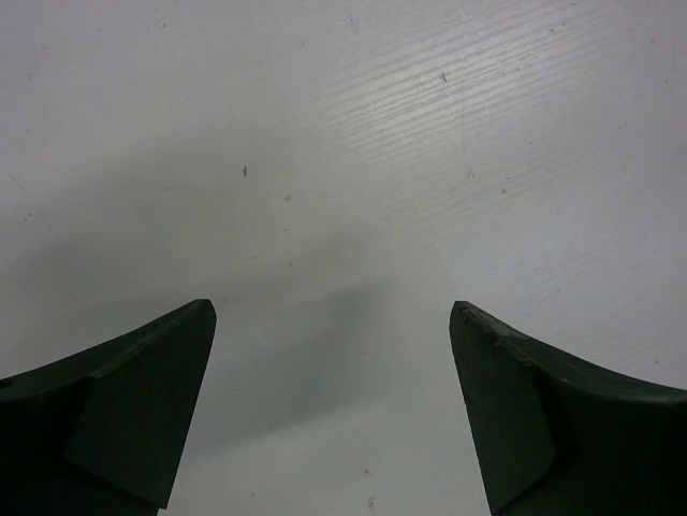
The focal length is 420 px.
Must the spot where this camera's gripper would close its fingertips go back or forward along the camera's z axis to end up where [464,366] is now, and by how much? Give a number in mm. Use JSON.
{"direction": "back", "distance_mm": 20}

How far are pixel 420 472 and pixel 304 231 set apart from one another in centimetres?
14.7

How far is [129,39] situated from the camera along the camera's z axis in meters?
0.164

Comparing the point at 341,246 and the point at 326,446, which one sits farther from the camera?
the point at 326,446

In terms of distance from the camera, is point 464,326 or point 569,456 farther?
point 464,326

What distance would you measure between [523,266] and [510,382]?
0.412 ft

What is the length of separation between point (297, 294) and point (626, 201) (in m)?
0.168

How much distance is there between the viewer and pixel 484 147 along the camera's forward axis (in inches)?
7.45

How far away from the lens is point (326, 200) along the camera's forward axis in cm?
18.6

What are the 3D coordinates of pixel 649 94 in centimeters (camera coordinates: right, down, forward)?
(14.5, -7.8, 19.2)

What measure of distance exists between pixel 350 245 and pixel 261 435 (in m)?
0.107

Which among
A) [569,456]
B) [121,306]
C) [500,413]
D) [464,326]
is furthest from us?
[121,306]

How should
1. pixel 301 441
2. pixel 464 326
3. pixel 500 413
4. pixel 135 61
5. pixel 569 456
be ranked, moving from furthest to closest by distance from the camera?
pixel 301 441 → pixel 135 61 → pixel 464 326 → pixel 500 413 → pixel 569 456

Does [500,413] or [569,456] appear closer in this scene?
[569,456]

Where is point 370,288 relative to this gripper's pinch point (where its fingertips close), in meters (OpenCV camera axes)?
(0.019, -0.003, 0.049)

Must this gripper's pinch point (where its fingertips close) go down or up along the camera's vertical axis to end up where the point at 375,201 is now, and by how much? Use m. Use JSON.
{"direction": "up", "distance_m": 0.043}

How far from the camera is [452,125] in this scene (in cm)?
18.5

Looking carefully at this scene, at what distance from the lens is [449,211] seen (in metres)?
0.194

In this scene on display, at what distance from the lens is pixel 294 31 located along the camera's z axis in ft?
0.557

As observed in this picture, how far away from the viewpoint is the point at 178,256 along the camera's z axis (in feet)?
0.607

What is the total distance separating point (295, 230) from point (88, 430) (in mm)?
122

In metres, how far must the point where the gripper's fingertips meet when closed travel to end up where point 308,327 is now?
0.053

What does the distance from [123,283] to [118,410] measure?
11.0 cm

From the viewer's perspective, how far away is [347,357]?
205 millimetres

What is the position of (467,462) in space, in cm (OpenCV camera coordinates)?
(6.9, 11.2, 22.8)

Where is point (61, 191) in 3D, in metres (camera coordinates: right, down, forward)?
(-0.118, -0.028, 0.174)

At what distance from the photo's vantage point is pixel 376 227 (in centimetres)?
19.2
